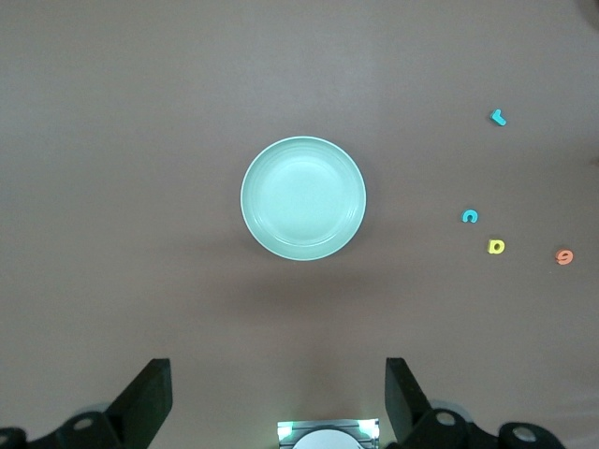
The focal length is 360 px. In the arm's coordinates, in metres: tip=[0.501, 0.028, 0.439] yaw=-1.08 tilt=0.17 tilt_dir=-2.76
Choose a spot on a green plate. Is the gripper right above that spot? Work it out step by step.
Green plate: pixel (303, 198)
Spot straight below the gripper: (300, 199)
Offset right in the image ≈ 0.006 m
Offset up in the image ≈ 0.000 m
Image right, in the arm's axes = (cos(yaw), sin(yaw)) = (cos(-1.08), sin(-1.08)) = (0.471, -0.882)
Image up, in the arm's axes = (-sin(yaw), cos(yaw)) = (0.882, 0.471)
Move = offset right × image right + offset up × image up = 0.006 × (0.471, -0.882) + 0.000 × (0.882, 0.471) = (0.003, -0.005) m
Target = tip + move = (0.501, 0.028) + (0.003, -0.005) = (0.504, 0.023) m
Distance to move = √(0.003² + (-0.005)²) = 0.006 m
Lined up (within 0.02 m)? 0.006 < 0.02, so yes
